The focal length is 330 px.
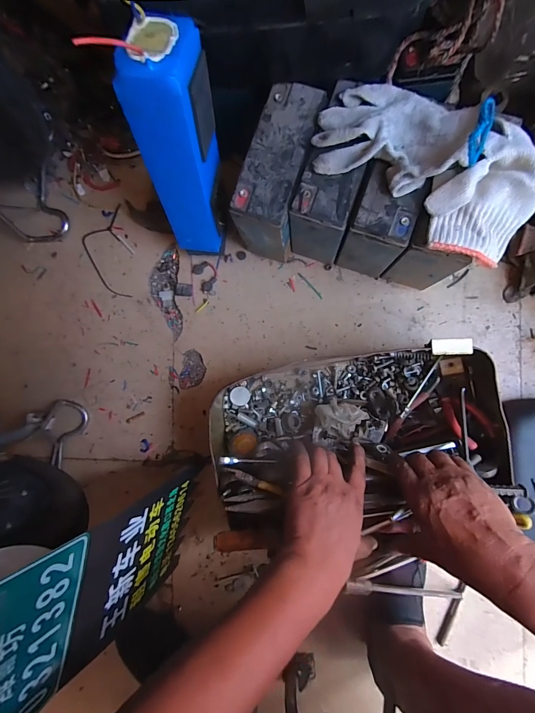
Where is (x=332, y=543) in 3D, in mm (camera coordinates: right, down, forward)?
(69, 199, 346)

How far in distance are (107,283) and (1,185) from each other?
0.241 metres

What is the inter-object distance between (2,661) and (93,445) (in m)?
0.372

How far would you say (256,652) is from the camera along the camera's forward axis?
28.0cm

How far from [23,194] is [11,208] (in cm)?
5.0

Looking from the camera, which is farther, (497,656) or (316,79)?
(497,656)

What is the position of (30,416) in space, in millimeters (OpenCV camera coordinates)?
(-412, 105, 565)

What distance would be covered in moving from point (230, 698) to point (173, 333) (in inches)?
19.20

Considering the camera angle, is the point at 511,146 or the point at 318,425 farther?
the point at 318,425

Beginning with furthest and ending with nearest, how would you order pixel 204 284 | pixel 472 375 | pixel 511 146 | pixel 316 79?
pixel 204 284 → pixel 472 375 → pixel 316 79 → pixel 511 146

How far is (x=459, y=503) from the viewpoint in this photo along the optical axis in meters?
0.333

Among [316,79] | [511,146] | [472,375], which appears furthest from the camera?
[472,375]

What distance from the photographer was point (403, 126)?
0.388 metres

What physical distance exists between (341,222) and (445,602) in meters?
0.631

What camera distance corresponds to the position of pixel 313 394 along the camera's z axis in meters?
0.557

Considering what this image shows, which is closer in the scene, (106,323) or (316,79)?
(316,79)

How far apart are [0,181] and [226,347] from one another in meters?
0.491

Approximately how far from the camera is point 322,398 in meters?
0.551

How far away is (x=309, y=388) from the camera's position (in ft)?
1.831

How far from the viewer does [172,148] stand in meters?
0.366

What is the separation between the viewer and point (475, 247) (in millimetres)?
380

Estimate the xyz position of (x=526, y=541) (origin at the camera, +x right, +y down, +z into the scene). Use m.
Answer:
(0.239, 0.171, 0.300)

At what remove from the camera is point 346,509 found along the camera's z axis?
1.209 ft
